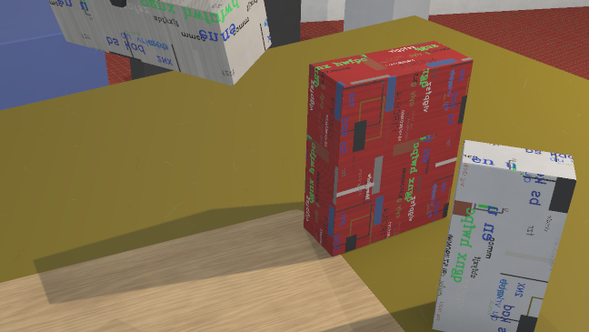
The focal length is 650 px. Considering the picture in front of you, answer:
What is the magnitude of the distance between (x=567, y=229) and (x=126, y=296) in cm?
47.2

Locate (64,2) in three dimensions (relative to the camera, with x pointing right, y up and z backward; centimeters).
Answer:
(-20.5, 14.7, -59.4)

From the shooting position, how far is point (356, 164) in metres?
0.619

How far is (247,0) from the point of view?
0.538 meters

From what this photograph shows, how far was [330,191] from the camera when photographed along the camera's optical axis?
0.634 meters

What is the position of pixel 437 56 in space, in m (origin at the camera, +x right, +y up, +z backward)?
(0.141, 0.107, -0.636)

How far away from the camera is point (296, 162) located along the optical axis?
0.828 metres

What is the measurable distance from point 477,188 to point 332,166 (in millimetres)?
162

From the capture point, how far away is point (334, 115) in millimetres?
592

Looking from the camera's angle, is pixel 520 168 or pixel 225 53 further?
pixel 225 53

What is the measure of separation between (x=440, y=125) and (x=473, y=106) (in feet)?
1.172

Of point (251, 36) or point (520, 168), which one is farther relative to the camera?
point (251, 36)

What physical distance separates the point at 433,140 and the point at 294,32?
7.686 ft

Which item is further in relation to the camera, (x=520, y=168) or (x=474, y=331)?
(x=474, y=331)

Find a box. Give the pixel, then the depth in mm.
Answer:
[164, 13], 536 mm

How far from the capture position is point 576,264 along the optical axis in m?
0.661

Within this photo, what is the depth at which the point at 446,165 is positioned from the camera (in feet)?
2.253

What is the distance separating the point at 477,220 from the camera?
51.1 centimetres
